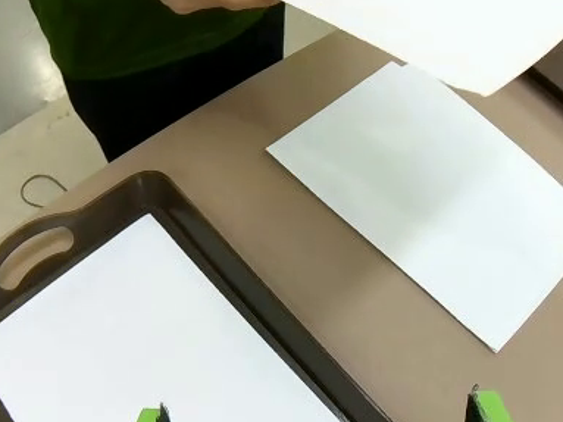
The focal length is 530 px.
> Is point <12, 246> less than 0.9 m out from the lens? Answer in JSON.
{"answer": true}
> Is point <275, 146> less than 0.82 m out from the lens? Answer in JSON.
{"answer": true}
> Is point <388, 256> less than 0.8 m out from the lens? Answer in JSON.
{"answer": true}
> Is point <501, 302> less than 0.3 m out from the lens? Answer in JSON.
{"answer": false}
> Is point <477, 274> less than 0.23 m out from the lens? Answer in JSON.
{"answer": false}
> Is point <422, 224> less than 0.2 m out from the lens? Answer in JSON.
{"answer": false}
